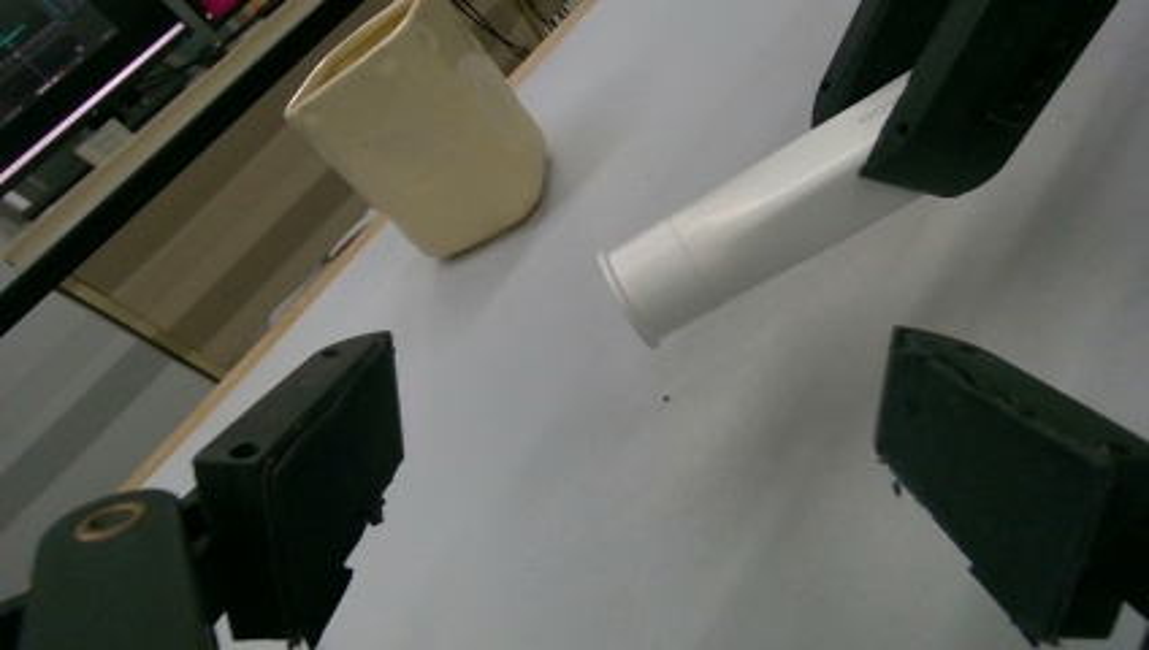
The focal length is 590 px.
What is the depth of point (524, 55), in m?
1.55
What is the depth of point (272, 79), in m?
0.97
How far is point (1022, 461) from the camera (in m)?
0.07
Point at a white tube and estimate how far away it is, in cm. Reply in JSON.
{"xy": [800, 201], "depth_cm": 12.3}
